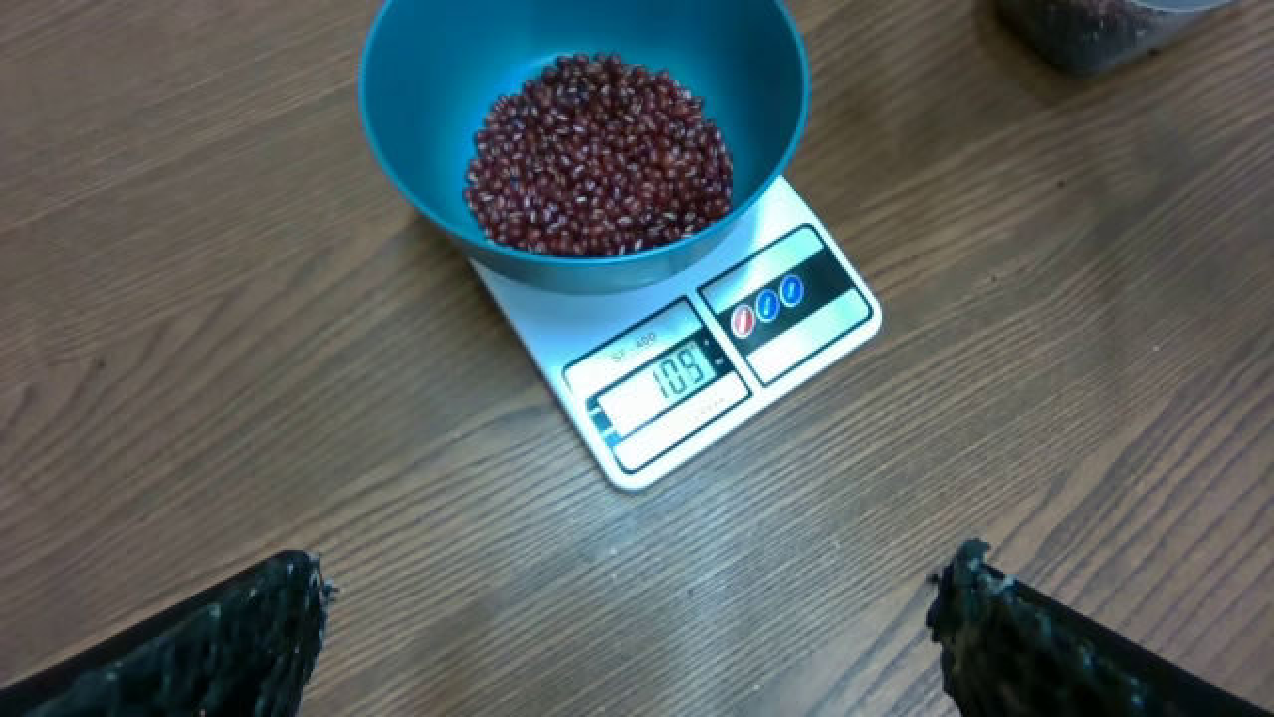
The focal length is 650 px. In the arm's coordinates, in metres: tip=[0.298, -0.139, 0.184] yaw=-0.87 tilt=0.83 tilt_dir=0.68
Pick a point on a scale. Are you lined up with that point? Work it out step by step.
Scale: pixel (697, 369)
Going straight down, the gripper lands at: (623, 603)
Offset right in the picture ≈ 0.031 m
Offset up in the picture ≈ 0.099 m
Picture right, in the arm's axes = (cos(yaw), sin(yaw)) = (cos(-0.87), sin(-0.87)) = (0.645, -0.764)
Picture up, in the arm's axes = (-sin(yaw), cos(yaw)) = (0.764, 0.645)
Move = offset right × picture right + offset up × picture up = 0.031 × (0.645, -0.764) + 0.099 × (0.764, 0.645) = (0.096, 0.040) m
New position = tip + move = (0.298, -0.139) + (0.096, 0.040) = (0.394, -0.099) m
Length of the move = √(0.096² + 0.040²) = 0.104 m
Lined up (within 0.02 m)? 0.104 ≥ 0.02, so no
